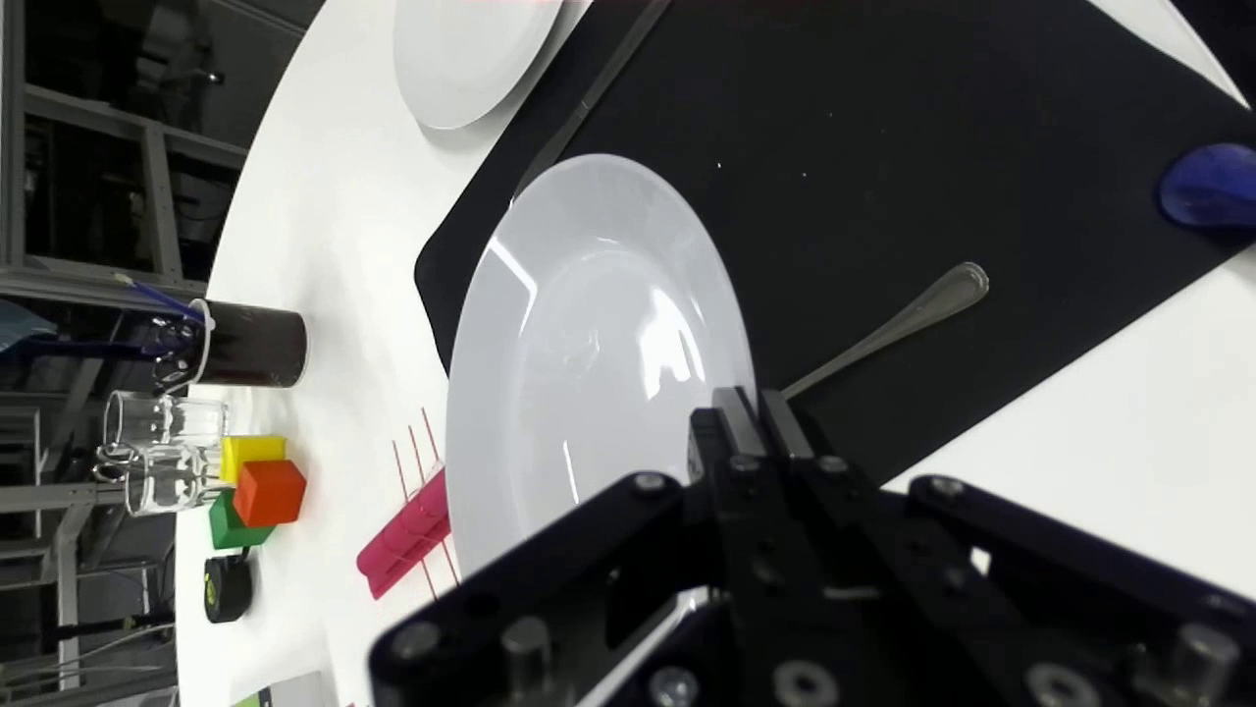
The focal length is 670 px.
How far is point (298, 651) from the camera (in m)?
0.68
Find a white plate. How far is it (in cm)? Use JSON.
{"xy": [599, 335], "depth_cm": 24.8}
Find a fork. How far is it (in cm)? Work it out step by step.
Location: (892, 329)
Edge pixels: (808, 389), (984, 272)
Apparent size = √((984 − 808)² + (389 − 272)²) = 211 px
True size ≈ 9.4 cm
Depth = focal length × true size / apparent size = 670 × 9.4 / 211 = 29.8 cm
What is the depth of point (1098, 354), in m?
0.26
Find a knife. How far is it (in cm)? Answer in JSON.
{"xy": [589, 103], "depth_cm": 45.9}
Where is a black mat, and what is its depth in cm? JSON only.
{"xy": [884, 176], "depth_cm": 32.0}
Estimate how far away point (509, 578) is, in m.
0.10
